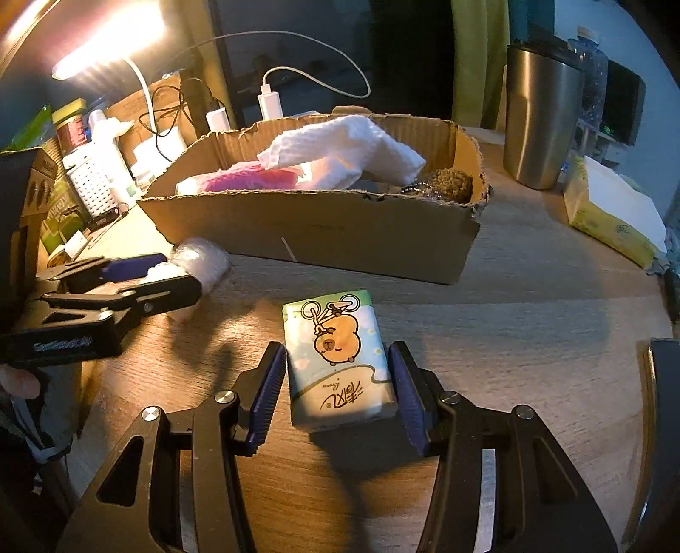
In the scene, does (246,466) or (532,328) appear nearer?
(246,466)

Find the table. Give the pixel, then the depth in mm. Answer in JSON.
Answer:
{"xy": [531, 340], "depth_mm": 122}

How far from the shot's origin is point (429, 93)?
64.4cm

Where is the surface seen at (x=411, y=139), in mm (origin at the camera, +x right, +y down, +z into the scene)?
(64, -118, 195)

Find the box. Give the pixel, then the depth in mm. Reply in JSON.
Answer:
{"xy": [322, 238], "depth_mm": 150}

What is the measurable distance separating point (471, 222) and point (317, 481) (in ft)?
0.46

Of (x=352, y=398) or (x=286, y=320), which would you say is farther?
(x=286, y=320)

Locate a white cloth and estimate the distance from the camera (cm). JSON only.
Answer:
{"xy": [340, 144], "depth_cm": 14.9}

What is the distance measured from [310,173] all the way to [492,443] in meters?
0.17

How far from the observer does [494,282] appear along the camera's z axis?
0.15 metres

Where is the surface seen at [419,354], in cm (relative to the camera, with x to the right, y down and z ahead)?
(4.4, 4.1, 13.1)

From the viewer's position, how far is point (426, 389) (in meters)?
0.08

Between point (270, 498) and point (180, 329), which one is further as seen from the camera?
point (180, 329)

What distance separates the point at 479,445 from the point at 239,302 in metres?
0.16

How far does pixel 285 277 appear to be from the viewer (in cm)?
17.9

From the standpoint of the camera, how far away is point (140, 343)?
0.15 meters

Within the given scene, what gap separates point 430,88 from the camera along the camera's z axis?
631mm

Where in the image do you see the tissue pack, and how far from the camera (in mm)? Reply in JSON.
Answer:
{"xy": [340, 362], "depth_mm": 105}

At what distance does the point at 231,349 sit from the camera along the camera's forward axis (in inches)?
5.79

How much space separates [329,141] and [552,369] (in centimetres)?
19.3

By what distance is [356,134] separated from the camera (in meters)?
0.14
